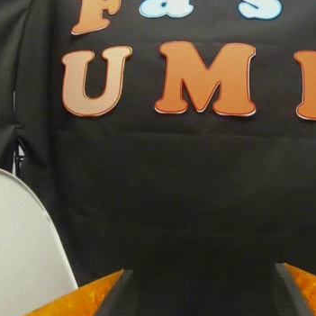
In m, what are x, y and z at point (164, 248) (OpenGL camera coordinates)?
(0.016, -0.449, -1.199)

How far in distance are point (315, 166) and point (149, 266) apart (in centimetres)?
87.0

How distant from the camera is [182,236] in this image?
117.2 cm

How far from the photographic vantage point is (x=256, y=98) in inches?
41.23

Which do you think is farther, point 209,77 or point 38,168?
point 38,168

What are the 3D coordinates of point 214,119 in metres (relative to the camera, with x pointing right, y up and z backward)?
(0.214, 0.169, -1.083)

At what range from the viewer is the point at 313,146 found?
3.329 ft

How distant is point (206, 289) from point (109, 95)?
1060 mm

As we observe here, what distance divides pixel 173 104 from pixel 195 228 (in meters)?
0.575

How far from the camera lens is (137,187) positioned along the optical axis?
1187 millimetres

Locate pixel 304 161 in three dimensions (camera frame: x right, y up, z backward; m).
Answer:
(0.566, -0.020, -1.026)

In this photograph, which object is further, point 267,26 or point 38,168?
point 38,168

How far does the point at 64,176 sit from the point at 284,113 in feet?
3.236

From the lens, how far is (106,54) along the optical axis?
1.167 m

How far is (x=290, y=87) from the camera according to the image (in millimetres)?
1020

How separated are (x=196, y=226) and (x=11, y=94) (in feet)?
3.584

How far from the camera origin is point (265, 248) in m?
1.093

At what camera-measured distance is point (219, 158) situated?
1094 mm

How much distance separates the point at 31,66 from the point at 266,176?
1.207 meters

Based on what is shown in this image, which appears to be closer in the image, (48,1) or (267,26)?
(267,26)

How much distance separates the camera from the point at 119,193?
1209 mm
